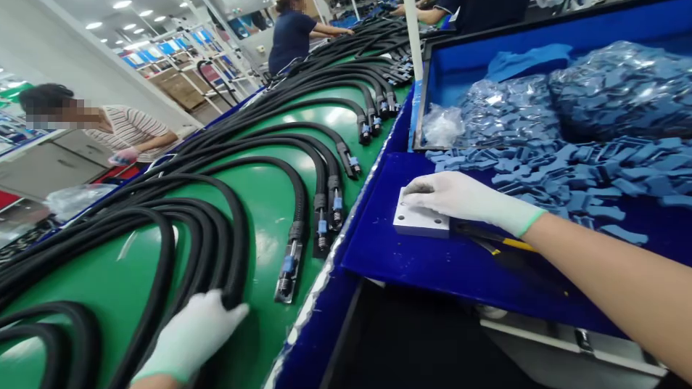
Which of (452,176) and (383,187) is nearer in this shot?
(452,176)

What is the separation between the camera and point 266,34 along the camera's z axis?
224.1 cm

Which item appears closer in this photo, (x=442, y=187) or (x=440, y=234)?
(x=442, y=187)

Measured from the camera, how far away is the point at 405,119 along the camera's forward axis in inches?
30.12

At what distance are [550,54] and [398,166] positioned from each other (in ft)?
1.457

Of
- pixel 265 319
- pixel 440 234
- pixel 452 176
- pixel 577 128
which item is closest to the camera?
pixel 452 176

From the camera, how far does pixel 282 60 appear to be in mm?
2030

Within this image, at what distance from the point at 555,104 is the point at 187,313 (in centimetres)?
90.3

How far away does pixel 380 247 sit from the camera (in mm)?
421

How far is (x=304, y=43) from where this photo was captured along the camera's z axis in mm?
1993

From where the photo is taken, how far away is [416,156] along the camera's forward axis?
22.73 inches

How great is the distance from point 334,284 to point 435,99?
0.702m

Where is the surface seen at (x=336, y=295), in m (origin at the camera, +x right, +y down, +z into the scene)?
(-0.017, 0.241, 0.432)

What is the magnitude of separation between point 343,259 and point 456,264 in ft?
0.626

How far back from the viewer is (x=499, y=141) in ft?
1.660

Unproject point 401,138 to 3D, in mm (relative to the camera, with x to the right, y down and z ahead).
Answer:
(177, -235, 708)

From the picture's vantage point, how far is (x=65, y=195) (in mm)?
1180

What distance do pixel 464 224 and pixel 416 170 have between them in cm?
22.9

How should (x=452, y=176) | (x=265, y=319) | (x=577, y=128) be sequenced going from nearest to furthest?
(x=452, y=176) < (x=265, y=319) < (x=577, y=128)

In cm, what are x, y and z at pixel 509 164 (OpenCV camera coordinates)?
(31.9, -7.8, 44.0)

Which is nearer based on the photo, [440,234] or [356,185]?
[440,234]

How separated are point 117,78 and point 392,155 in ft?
8.586

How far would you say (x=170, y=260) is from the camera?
0.645m
